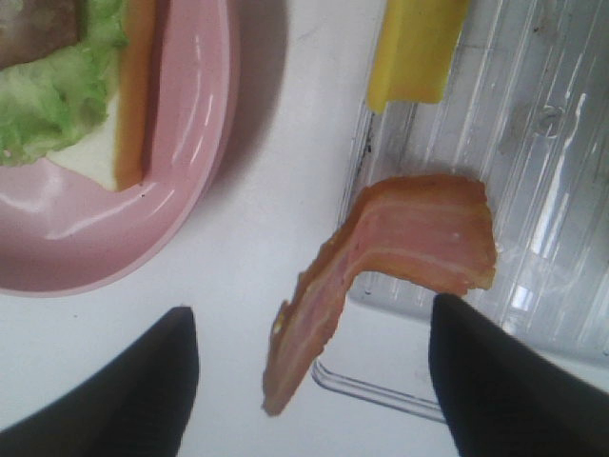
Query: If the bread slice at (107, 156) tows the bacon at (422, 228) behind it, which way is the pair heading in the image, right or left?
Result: left
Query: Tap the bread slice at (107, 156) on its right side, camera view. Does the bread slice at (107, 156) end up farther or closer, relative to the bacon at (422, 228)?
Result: farther
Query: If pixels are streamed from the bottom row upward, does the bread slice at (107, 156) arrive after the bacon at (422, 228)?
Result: yes
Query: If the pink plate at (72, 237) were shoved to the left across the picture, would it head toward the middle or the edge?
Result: the edge
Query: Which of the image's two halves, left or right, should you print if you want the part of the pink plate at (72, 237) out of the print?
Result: right
